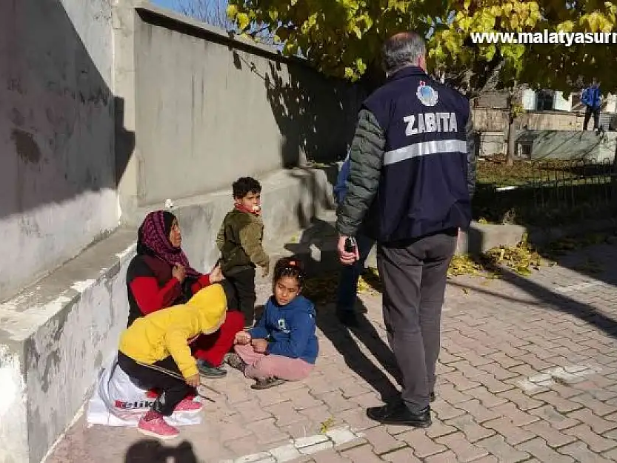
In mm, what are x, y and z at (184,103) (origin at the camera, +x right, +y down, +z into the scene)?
(-1078, -1109, 5496)

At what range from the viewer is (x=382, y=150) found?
10.4 feet

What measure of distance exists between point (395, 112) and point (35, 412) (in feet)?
7.06

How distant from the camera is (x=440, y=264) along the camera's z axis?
11.0ft

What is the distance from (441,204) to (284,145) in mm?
5522

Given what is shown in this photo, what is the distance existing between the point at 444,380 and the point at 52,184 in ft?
8.77

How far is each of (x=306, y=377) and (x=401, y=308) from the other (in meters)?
1.10

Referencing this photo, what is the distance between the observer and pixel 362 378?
4.10 meters

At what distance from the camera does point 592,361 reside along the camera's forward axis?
14.6 feet

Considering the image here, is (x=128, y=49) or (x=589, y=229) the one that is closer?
(x=128, y=49)

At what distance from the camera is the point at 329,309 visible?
214 inches

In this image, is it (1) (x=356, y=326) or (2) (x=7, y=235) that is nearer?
(2) (x=7, y=235)

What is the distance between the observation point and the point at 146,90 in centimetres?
487

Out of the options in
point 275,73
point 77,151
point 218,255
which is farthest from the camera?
point 275,73

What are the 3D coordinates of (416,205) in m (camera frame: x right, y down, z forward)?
(0.53, -0.13, 3.13)

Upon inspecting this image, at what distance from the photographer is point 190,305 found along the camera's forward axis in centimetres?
343

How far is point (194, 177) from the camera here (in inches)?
229

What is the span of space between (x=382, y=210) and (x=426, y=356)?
87 cm

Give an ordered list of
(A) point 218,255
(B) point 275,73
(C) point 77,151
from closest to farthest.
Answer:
(C) point 77,151 → (A) point 218,255 → (B) point 275,73

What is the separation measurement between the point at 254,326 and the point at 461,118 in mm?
2080

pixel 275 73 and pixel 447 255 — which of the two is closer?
pixel 447 255

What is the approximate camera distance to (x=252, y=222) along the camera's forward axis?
14.5 ft

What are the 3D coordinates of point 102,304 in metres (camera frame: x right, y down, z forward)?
(-1.19, 0.42, 3.66)
